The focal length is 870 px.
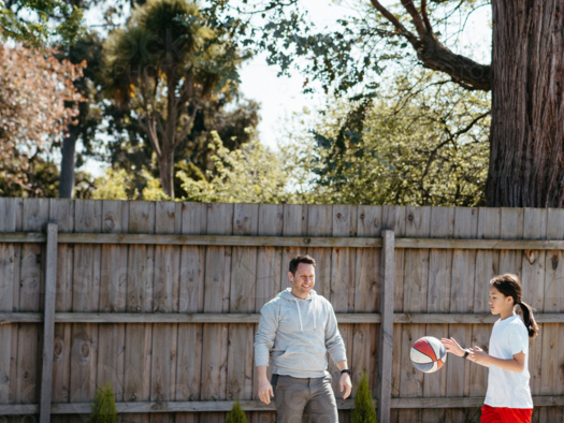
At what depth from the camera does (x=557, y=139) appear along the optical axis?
853cm

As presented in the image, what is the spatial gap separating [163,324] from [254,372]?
32.7 inches

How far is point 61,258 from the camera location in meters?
6.96

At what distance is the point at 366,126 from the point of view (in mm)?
14770

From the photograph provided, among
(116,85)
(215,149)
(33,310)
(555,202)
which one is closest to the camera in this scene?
(33,310)

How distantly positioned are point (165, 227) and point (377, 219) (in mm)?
1772

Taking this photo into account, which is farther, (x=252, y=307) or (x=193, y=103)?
(x=193, y=103)

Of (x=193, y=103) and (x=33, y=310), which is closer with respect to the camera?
(x=33, y=310)

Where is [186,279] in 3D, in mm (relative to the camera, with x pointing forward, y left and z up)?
(7143, 771, -554)

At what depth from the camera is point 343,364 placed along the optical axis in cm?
584

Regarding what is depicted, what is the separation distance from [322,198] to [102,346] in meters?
11.8

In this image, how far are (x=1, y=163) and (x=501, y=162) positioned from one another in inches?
526

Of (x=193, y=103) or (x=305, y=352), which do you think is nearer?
(x=305, y=352)

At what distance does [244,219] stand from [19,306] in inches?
73.9

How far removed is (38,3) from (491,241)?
822 centimetres

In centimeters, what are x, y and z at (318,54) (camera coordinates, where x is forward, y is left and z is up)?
(1238, -52, 223)

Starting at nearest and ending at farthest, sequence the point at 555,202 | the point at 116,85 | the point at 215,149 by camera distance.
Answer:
the point at 555,202, the point at 116,85, the point at 215,149

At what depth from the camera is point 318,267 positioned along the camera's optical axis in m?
7.33

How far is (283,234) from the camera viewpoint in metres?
7.32

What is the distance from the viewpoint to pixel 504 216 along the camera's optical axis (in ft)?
24.8

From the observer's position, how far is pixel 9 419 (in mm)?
6924

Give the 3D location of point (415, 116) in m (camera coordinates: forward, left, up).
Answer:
(14.06, -2.16, 1.54)

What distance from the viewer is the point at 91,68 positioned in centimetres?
3046
